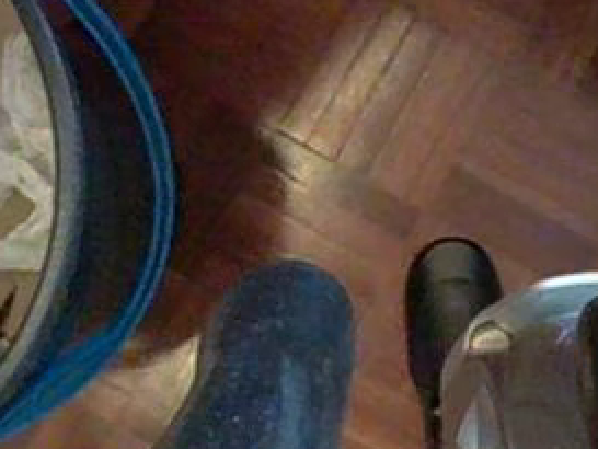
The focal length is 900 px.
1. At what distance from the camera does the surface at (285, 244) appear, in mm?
Close to 654 millimeters.
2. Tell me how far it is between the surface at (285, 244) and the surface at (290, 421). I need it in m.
Estimated: 0.585 meters.
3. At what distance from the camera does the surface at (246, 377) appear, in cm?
Roughly 7.3 centimeters from the viewpoint.
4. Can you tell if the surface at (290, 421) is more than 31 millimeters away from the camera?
yes
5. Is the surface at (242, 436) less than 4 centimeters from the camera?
no
